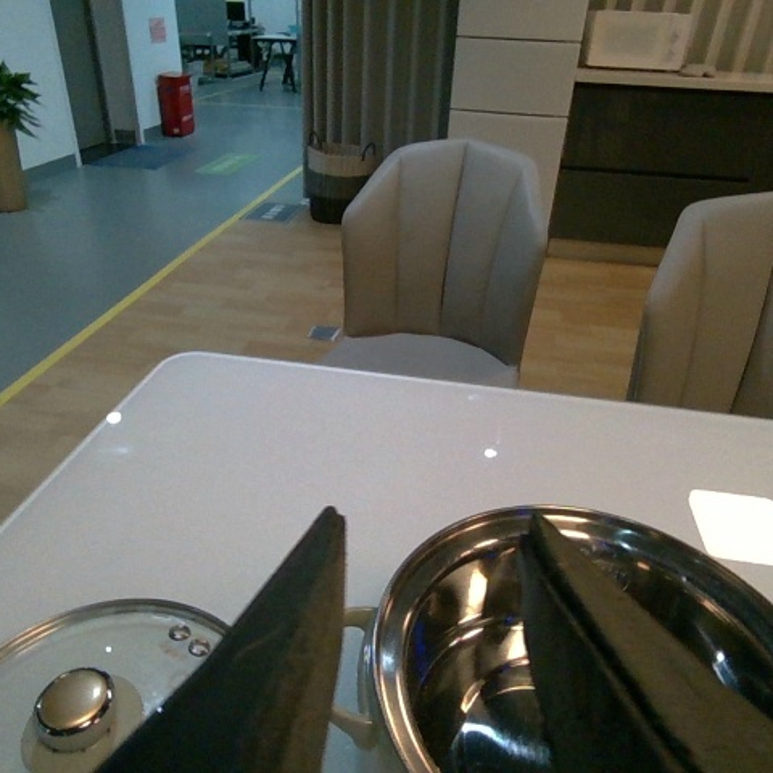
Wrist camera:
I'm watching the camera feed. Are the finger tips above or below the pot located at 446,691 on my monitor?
above

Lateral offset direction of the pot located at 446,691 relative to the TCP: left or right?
right

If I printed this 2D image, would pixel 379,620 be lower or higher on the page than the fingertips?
lower

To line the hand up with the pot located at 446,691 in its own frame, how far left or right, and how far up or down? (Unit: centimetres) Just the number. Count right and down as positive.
(3.7, 28.5)

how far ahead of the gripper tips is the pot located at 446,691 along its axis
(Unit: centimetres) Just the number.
17.3

